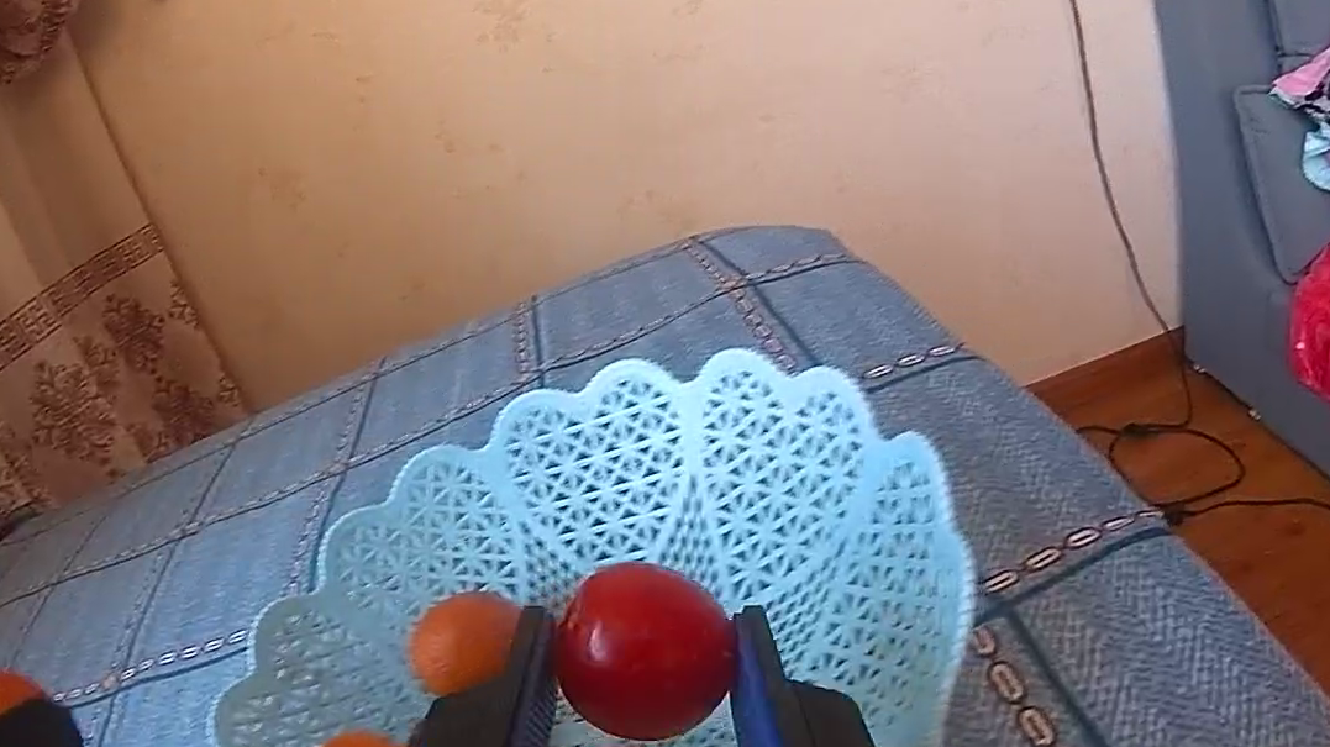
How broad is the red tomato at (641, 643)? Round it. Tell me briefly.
Somewhere near 3 cm.
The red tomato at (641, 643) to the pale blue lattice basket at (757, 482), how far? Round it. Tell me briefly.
13 cm
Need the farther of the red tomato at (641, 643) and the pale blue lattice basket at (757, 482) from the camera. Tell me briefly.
I'd go with the pale blue lattice basket.
